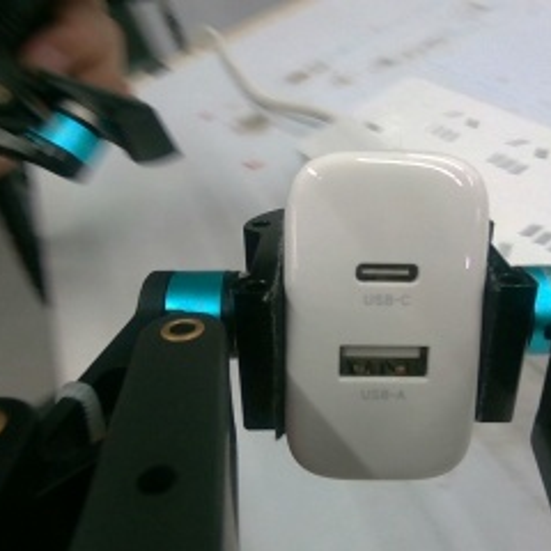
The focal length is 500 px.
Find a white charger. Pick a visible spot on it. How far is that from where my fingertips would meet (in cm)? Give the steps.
Where the fingertips would meet: pixel (362, 304), depth ~ 11.2 cm
White charger: pixel (386, 221), depth ~ 7.4 cm
Ahead = object depth - fingertip depth = 7.4 - 11.2 = -3.8 cm
Right of the fingertips ~ 0.1 cm
Down from the fingertips ~ -1.4 cm
Straight-line distance = sqrt(ahead**2 + right**2 + down**2) = sqrt((-3.8)**2 + 0.1**2 + (-1.4)**2) = 4.1 cm
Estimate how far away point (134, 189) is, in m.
0.352
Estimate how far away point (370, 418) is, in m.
0.080
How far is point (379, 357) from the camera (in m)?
0.078
